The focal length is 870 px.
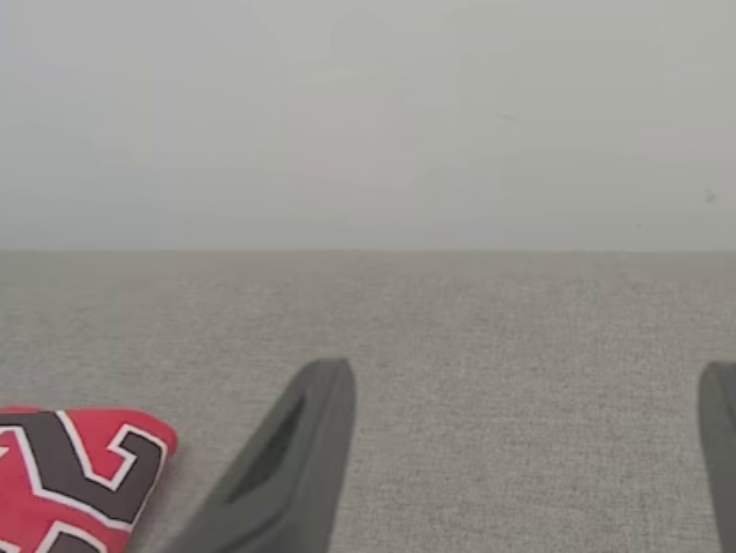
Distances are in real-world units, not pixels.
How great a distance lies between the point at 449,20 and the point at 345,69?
0.085m

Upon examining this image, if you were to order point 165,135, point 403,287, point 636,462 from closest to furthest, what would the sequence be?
1. point 636,462
2. point 403,287
3. point 165,135

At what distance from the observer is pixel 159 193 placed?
71.8 centimetres

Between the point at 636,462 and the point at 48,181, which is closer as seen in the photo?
the point at 636,462

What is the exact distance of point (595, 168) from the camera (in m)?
0.626

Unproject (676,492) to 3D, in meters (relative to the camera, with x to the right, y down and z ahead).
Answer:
(0.110, 0.078, 0.300)

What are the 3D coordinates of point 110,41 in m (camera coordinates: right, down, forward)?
(-0.183, -0.170, 0.658)

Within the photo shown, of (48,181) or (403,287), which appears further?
(48,181)

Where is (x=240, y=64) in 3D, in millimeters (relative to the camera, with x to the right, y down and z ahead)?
(-90, -153, 645)

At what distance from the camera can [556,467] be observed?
318mm

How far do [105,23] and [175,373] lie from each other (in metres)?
0.348

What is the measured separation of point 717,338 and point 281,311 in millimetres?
210

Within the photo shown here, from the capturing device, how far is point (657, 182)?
24.46 inches

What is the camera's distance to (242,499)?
87 mm

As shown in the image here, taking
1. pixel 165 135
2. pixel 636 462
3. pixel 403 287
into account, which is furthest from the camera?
pixel 165 135

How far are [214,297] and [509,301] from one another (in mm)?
153

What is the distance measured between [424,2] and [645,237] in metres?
0.242

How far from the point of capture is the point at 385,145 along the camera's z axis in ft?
2.145

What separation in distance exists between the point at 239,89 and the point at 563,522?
452mm

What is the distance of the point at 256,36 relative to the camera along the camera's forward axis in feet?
2.068

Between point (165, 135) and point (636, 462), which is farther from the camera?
point (165, 135)

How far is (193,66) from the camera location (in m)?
0.655

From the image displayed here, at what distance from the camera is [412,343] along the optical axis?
398mm
